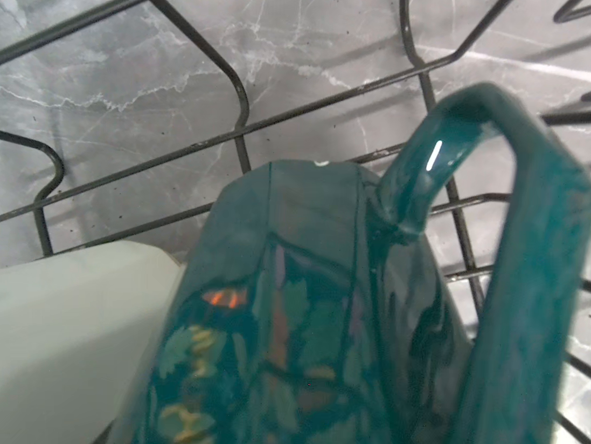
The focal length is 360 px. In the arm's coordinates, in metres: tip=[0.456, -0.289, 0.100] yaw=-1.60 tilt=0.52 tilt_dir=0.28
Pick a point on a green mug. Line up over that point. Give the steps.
Green mug: pixel (411, 437)
Going straight down, the gripper lands at: (342, 324)
Error right in the image ≈ 0.023 m
Error up in the image ≈ 0.014 m, ignoring height (the point only appears below the landing spot because of the viewpoint)
Image right, in the arm's axes = (cos(yaw), sin(yaw)) = (cos(-1.60), sin(-1.60)) = (-0.029, -1.000)
Image up, in the arm's axes = (-sin(yaw), cos(yaw)) = (1.000, -0.029)
Move = error right × image right + error up × image up = 0.023 × (-0.029, -1.000) + 0.014 × (1.000, -0.029) = (0.013, -0.023) m
New position = tip + move = (0.456, -0.289) + (0.013, -0.023) = (0.469, -0.312) m
Distance to move = √(0.013² + (-0.023)²) = 0.026 m
Lined up before moving (within 0.02 m)? 0.026 ≥ 0.02, so no
